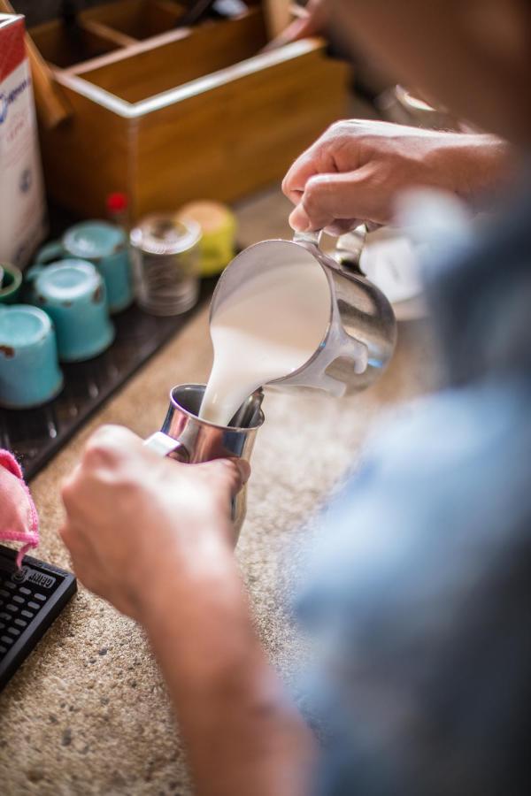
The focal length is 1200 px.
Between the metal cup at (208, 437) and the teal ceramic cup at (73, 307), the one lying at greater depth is the teal ceramic cup.
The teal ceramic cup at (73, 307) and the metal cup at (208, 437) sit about 10.9 in from each other.
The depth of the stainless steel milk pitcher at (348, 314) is 30.7 in.
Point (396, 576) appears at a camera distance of 22.1 in.
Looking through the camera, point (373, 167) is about 30.9 in away.
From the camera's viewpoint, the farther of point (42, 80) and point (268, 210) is point (268, 210).
